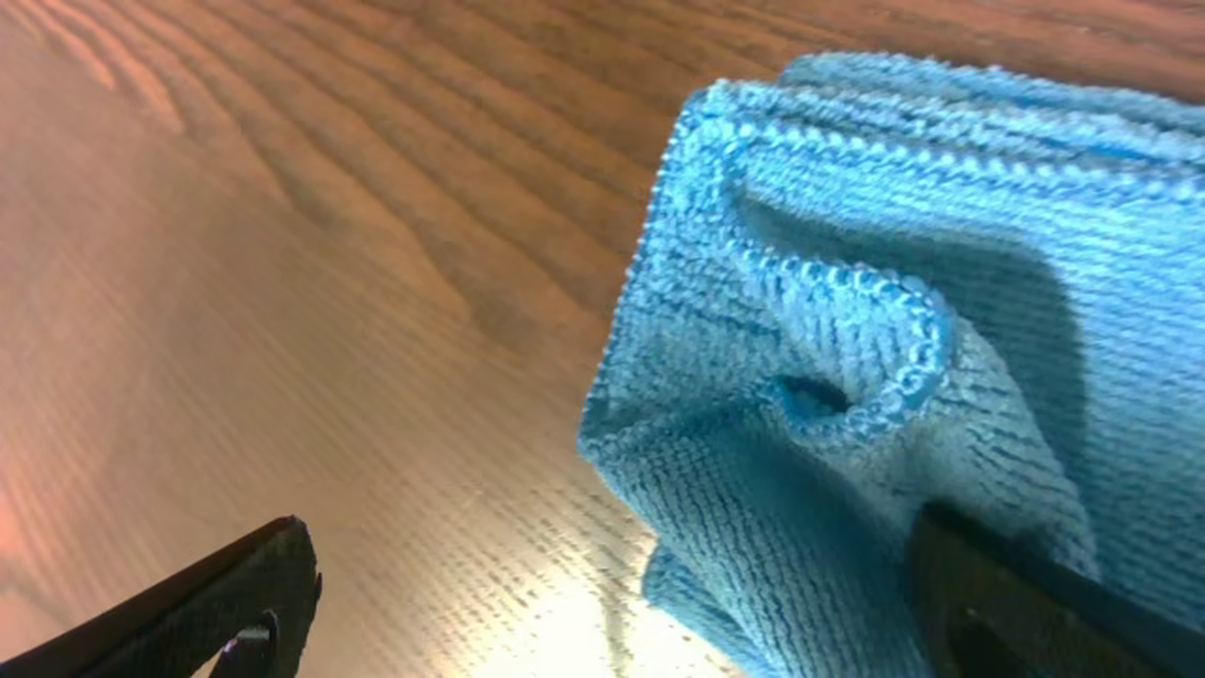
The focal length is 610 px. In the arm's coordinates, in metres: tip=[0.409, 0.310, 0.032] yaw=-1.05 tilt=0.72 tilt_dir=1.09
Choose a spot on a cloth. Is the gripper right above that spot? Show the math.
Cloth: at (964, 370)
Going straight down, the gripper lands at: (677, 527)
Error right in the image: about 0.053 m
Error up in the image: about 0.027 m
Image right, in the arm's axes = (cos(yaw), sin(yaw)) = (cos(-1.05), sin(-1.05)) = (0.498, -0.867)
Image up, in the arm's axes = (-sin(yaw), cos(yaw)) = (0.867, 0.498)
Move = error right * image right + error up * image up = 0.053 * (0.498, -0.867) + 0.027 * (0.867, 0.498) = (0.050, -0.033) m
Target = tip + move = (0.409, 0.310) + (0.050, -0.033) = (0.459, 0.277) m
Distance to move = sqrt(0.050^2 + (-0.033)^2) = 0.060 m
Lined up (within 0.02 m)? 0.060 >= 0.02, so no
